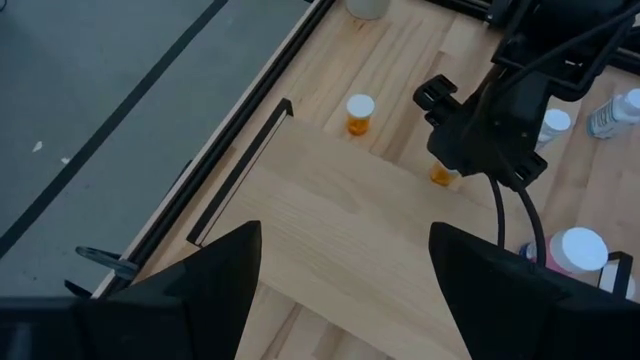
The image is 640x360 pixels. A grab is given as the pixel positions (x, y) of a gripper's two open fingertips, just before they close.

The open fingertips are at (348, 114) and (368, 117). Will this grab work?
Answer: No

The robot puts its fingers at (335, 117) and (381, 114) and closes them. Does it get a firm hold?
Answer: Yes

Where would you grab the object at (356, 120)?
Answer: [[340, 113], [377, 118]]

